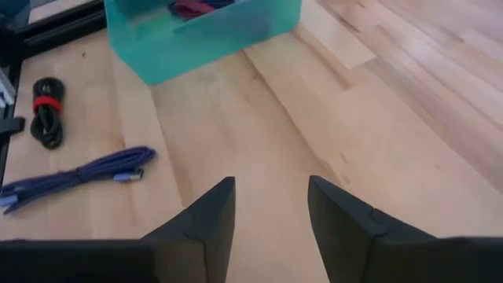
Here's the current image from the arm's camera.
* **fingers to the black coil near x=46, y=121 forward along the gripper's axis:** 20.7 cm
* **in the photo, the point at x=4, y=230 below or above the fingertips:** Below
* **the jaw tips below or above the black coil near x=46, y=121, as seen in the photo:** Below
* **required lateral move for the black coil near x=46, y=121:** Left
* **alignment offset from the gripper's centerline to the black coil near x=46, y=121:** 26.2 cm to the left / 2.9 cm down
